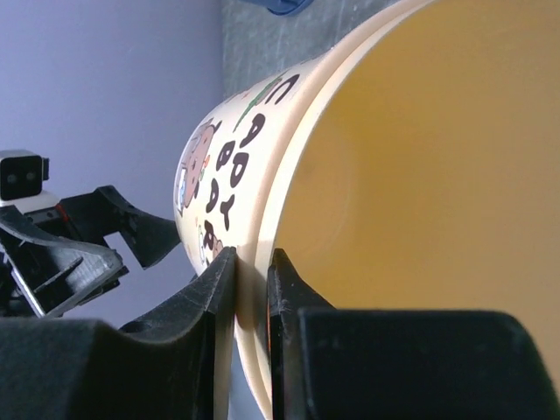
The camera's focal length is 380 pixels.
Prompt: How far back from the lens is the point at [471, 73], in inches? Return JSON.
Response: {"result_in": 6.7}

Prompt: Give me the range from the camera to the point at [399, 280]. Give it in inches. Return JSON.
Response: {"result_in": 8.5}

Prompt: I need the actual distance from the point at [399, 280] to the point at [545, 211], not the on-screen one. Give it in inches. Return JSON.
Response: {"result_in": 3.2}

